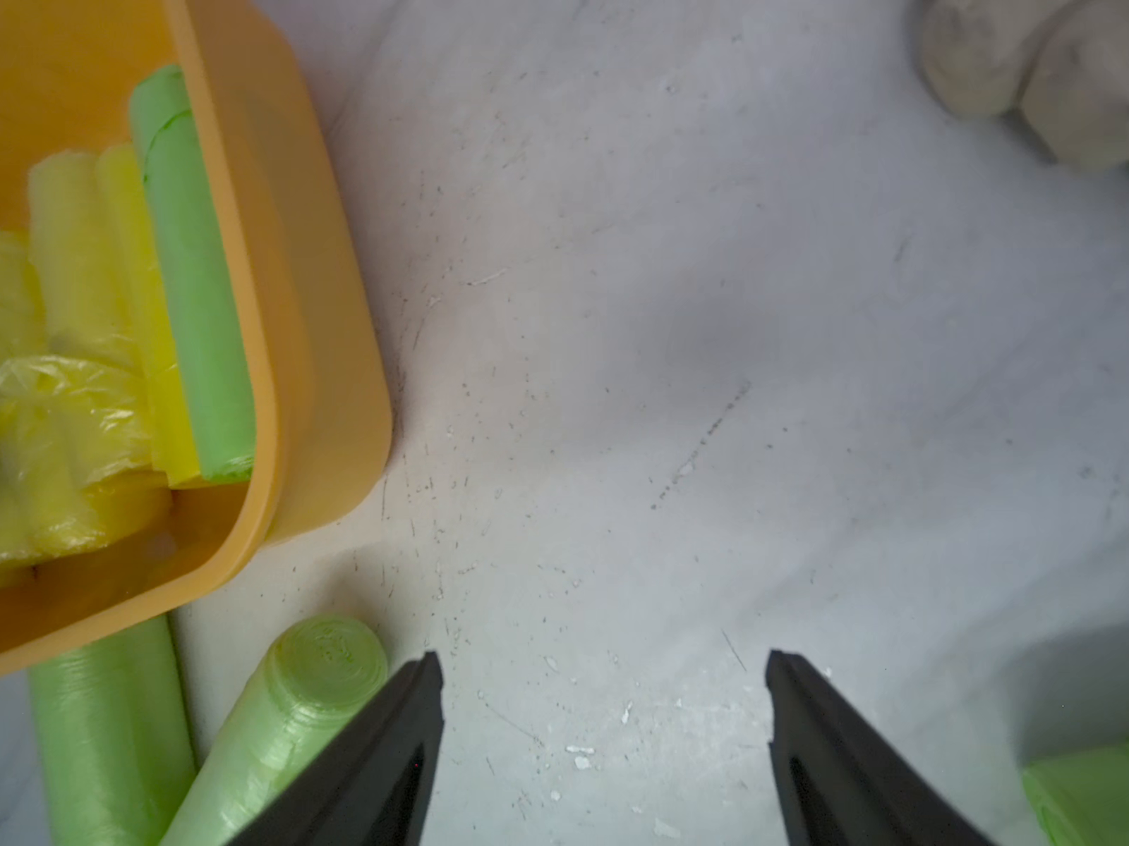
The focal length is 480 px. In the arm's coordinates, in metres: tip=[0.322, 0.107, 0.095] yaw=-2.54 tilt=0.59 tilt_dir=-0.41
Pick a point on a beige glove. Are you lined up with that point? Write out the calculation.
Beige glove: pixel (1102, 79)
Going straight down, the gripper lands at: (678, 570)
Offset right in the image: about 0.114 m
Offset up in the image: about 0.135 m
Image right, in the arm's axes = (cos(yaw), sin(yaw)) = (cos(-2.54), sin(-2.54)) = (-0.824, -0.566)
Image up, in the arm's axes = (-sin(yaw), cos(yaw)) = (0.566, -0.824)
Move = offset right * image right + offset up * image up = 0.114 * (-0.824, -0.566) + 0.135 * (0.566, -0.824) = (-0.018, -0.176) m
Target = tip + move = (0.322, 0.107) + (-0.018, -0.176) = (0.304, -0.069) m
Distance to move = sqrt((-0.018)^2 + (-0.176)^2) = 0.177 m
Lined up (within 0.02 m)? 0.177 >= 0.02, so no
